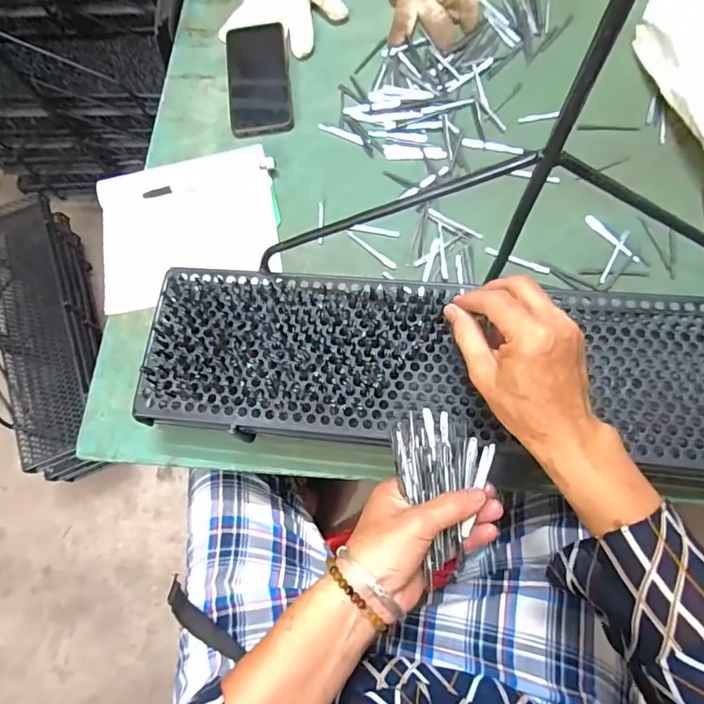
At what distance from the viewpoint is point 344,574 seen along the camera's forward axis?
0.976ft

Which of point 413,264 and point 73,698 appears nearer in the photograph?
point 413,264

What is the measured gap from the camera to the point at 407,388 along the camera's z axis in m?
0.389

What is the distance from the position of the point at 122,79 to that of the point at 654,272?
3.468 feet

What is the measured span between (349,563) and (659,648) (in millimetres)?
181

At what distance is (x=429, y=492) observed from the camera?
34.1cm

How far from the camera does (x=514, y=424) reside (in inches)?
12.04

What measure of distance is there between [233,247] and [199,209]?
0.202 ft

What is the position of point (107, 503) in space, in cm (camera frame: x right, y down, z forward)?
(-55.0, 34.0, 104.6)

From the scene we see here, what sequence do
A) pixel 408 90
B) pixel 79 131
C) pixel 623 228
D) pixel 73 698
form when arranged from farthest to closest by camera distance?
pixel 79 131
pixel 73 698
pixel 408 90
pixel 623 228

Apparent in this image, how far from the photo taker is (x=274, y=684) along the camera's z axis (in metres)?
0.282

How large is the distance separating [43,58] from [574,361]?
122.0 centimetres

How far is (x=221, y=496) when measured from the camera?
510 mm

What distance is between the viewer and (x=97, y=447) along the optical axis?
1.521 feet

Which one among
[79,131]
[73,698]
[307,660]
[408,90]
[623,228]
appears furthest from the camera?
[79,131]

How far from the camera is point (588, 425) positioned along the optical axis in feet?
0.964

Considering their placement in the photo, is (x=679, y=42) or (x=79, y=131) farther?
(x=79, y=131)

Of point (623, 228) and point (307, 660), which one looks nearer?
point (307, 660)

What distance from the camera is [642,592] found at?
26.8 centimetres

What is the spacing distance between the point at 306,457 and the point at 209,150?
38.5cm

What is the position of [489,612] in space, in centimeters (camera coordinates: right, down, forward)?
(12.6, 23.8, 42.4)

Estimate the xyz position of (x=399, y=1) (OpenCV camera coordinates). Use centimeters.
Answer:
(6.2, -46.3, 61.3)

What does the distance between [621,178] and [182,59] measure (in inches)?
22.64
